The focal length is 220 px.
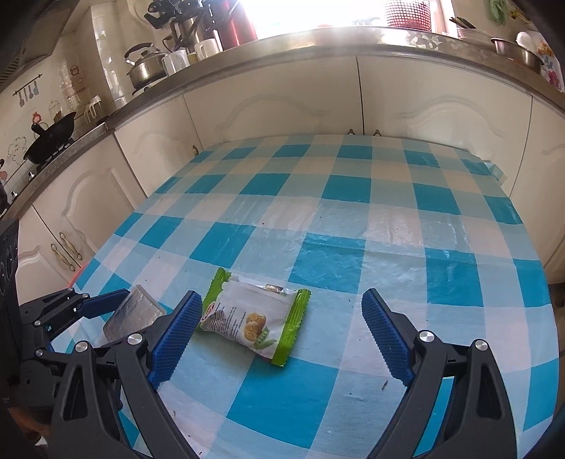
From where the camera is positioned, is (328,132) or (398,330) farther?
(328,132)

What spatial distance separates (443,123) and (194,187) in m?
0.47

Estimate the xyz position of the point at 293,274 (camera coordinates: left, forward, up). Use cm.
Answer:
(-0.8, 17.5, -3.3)

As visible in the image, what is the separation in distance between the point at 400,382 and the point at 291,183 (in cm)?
25.0

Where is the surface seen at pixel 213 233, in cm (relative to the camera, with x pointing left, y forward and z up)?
(7.8, 23.4, 0.0)

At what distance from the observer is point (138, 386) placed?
1.68 inches

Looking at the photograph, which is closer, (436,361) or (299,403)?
(436,361)

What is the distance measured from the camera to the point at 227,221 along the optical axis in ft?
0.81

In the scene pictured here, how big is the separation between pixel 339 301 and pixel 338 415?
3.22 inches

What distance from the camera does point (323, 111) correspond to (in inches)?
14.55

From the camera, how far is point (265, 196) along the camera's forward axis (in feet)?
0.88

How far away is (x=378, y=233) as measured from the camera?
18.9 cm

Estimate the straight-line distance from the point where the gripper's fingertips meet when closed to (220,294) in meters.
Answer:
0.05

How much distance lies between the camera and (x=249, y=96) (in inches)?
15.19

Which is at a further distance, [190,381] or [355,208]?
[355,208]

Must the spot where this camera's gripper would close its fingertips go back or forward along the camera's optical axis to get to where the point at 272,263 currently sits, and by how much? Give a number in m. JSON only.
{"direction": "forward", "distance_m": 0.058}

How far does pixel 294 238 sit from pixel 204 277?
0.302 feet

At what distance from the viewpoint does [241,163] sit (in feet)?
1.19

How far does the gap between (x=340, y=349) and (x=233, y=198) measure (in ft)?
0.73

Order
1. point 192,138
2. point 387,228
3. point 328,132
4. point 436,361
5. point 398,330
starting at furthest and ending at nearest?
point 192,138
point 328,132
point 387,228
point 398,330
point 436,361

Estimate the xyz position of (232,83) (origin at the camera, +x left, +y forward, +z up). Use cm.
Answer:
(10.9, 37.1, 31.8)

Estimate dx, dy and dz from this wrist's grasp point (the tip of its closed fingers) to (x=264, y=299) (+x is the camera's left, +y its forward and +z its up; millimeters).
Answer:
(14, 8, -6)

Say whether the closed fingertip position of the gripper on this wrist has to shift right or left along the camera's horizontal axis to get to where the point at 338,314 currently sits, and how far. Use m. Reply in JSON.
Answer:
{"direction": "right", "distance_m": 0.037}

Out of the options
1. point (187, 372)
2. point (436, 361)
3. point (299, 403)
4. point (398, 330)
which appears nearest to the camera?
point (436, 361)

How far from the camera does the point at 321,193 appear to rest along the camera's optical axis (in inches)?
9.87

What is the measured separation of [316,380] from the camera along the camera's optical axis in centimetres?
11.1

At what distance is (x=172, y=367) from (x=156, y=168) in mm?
740
